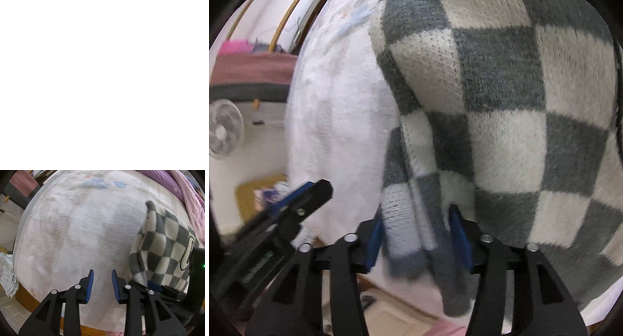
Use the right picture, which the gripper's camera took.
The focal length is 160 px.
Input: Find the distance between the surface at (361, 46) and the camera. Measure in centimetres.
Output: 18.7 centimetres
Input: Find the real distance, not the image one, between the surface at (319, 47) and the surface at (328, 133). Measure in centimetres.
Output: 23.9 centimetres
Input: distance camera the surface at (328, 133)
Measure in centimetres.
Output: 24.9 centimetres
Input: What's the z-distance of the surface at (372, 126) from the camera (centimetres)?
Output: 19.8 centimetres
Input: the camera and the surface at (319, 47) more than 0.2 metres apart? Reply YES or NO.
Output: YES
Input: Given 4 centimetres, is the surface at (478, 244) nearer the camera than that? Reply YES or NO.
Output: NO
